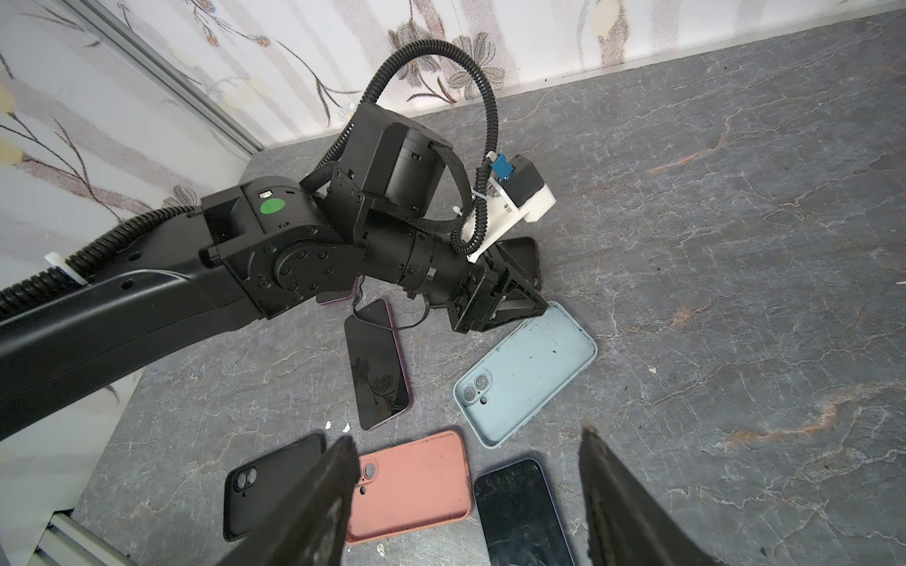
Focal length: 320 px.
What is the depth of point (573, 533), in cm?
27.9
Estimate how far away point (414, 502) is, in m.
0.332
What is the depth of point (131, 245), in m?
0.190
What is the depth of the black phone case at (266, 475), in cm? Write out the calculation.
True span ≈ 14.4 cm
Endpoints: (223, 518), (309, 434)
Apparent span = √((309 − 223)² + (518 − 434)²) = 120 px
Depth = focal length × true span ÷ apparent span = 320 × 14.4 ÷ 120 = 38.4 cm
